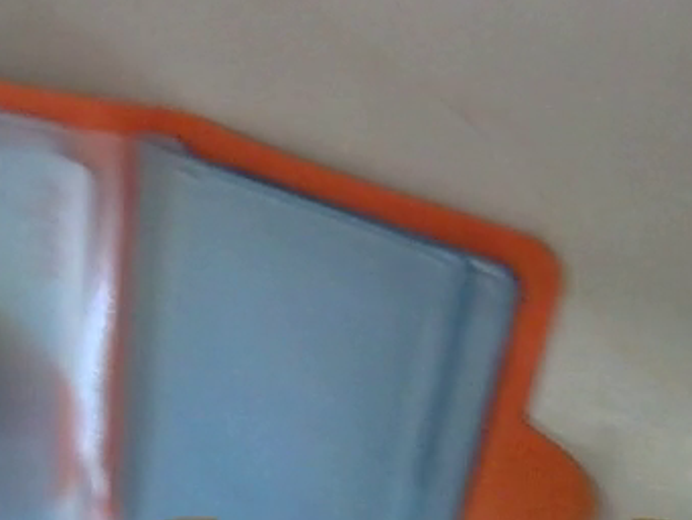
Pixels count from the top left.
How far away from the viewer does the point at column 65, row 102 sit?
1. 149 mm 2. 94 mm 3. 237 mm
1
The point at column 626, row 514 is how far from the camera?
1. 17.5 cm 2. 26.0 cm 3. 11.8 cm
3
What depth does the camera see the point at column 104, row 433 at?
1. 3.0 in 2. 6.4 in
2
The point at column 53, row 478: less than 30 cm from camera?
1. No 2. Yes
2
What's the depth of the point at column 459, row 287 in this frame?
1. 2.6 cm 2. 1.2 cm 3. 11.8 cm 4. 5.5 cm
3
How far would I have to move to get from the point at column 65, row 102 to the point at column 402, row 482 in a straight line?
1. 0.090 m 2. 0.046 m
1
